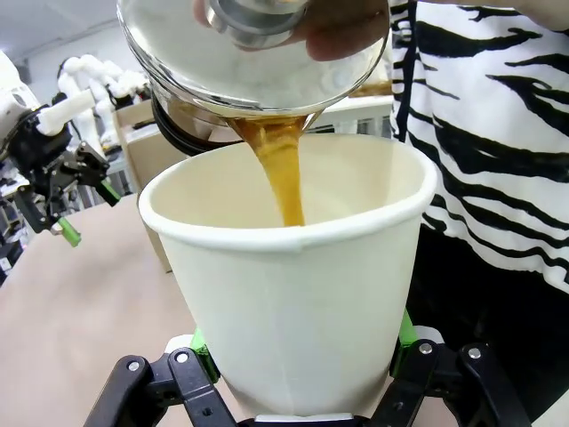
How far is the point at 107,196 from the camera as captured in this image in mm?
411

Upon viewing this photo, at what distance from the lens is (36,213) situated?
30.8 cm

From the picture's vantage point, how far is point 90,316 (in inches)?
13.99

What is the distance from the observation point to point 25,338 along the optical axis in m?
0.319

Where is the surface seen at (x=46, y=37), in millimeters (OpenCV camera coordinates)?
(-3788, -2914, 3510)

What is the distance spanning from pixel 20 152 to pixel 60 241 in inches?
13.55

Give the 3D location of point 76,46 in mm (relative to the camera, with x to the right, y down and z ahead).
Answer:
(-3668, -3075, 4270)

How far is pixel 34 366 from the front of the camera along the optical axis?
276 mm

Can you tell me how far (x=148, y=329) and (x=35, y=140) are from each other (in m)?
0.266

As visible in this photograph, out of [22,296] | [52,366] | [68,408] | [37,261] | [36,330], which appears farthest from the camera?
[37,261]

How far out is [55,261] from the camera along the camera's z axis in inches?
19.72

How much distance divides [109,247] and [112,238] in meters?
0.033

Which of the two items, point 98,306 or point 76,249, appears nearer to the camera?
point 98,306

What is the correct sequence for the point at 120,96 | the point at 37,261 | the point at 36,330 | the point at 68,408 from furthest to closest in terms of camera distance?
the point at 120,96
the point at 37,261
the point at 36,330
the point at 68,408

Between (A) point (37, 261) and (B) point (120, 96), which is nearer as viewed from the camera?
(A) point (37, 261)

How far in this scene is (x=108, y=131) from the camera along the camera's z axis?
244.2 centimetres

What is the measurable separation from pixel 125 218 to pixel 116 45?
5673mm

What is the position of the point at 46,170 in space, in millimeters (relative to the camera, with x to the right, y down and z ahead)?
(-298, -63, 324)

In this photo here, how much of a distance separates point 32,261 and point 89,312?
29.8 centimetres

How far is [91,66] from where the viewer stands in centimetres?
163.4

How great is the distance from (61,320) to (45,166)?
0.204m

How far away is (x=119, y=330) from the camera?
1.075 ft

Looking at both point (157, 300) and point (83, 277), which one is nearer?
point (157, 300)
